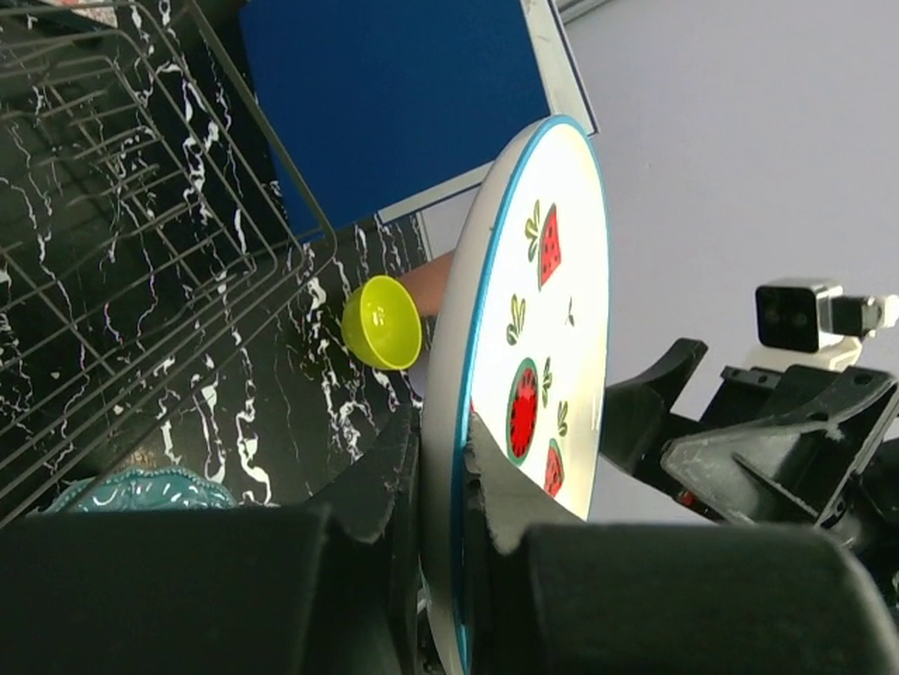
From the image, the width of the yellow-green bowl at pixel column 382, row 324 is estimated at 0.11m.
Of the yellow-green bowl at pixel column 382, row 324 and the dish rack at pixel column 151, row 253, the one with the larger depth is the yellow-green bowl.
